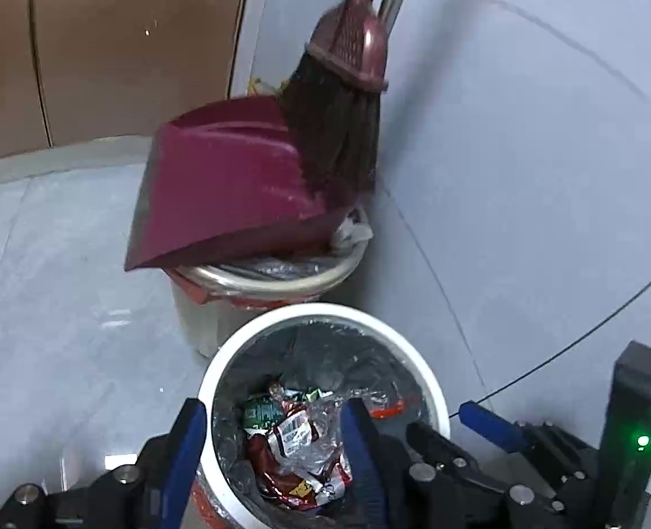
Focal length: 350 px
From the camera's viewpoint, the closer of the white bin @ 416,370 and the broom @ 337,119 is the broom.
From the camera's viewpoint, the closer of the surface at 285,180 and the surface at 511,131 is the surface at 511,131.
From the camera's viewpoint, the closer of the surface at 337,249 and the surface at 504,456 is the surface at 504,456.
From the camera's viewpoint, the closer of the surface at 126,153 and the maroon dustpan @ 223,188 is the maroon dustpan @ 223,188.
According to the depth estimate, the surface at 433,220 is 0.401 meters from the camera.
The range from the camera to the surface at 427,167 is 0.402 meters.
